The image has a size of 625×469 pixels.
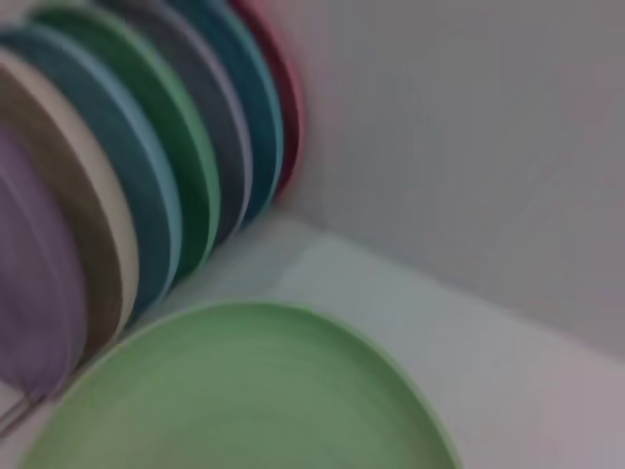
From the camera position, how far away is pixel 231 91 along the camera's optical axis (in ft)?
1.263

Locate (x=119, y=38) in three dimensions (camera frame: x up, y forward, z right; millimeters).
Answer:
(110, 334, -112)

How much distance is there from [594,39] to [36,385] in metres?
0.373

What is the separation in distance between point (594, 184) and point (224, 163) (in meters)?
0.238

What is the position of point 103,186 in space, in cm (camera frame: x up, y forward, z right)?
(2.5, 30.2, -11.0)

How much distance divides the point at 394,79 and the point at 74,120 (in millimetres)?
211

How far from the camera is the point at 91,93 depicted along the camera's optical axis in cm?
31.5

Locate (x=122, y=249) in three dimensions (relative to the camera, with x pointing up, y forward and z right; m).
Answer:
(-0.007, 0.314, -0.104)

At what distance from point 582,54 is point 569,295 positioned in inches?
6.81

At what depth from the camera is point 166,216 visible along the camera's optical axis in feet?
1.099

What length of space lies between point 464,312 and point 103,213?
27.7 centimetres

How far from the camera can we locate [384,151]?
1.453 ft

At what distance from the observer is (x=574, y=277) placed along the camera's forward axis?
423mm

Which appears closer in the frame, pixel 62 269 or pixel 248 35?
pixel 62 269

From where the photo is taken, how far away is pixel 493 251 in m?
0.444

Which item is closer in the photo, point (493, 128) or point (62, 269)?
point (62, 269)

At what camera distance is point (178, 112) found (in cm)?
34.0

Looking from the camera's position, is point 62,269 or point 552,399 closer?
point 62,269

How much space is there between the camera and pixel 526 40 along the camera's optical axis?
13.95 inches

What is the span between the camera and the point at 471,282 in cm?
46.5

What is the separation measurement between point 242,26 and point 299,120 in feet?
0.246
